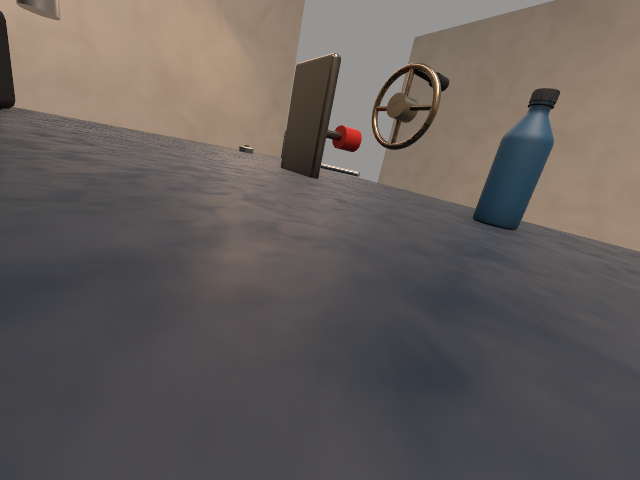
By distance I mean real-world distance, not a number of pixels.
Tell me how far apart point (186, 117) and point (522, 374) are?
361.1 cm

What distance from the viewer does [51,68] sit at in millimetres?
2343

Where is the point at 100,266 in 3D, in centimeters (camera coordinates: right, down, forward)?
(-7.5, 0.9, 9.2)

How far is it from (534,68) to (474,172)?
4.455 feet

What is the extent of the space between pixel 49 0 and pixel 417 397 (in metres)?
1.146

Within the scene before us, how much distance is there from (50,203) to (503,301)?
23.5cm

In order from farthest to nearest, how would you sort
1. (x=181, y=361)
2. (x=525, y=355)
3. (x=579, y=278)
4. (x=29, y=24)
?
(x=29, y=24) > (x=579, y=278) > (x=525, y=355) > (x=181, y=361)

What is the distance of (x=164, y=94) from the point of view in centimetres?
284.0

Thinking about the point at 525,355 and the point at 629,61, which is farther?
the point at 629,61

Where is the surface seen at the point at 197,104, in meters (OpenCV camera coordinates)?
(-1.377, -1.523, 3.035)

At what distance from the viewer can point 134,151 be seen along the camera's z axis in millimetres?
428

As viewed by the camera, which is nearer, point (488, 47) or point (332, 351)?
point (332, 351)

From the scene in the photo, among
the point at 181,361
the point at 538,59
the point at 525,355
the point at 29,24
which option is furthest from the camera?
the point at 538,59

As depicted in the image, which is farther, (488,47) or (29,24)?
(488,47)

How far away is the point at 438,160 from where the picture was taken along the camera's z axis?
4407mm

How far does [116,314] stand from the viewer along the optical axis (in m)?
0.071

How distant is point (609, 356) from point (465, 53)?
5.275m

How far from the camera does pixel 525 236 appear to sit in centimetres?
38.9

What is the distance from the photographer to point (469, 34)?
399.1 cm

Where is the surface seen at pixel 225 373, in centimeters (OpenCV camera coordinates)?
(-2.1, 3.0, 6.0)

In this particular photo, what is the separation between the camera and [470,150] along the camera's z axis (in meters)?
4.002

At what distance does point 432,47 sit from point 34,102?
5226mm

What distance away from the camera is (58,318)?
2.59 inches
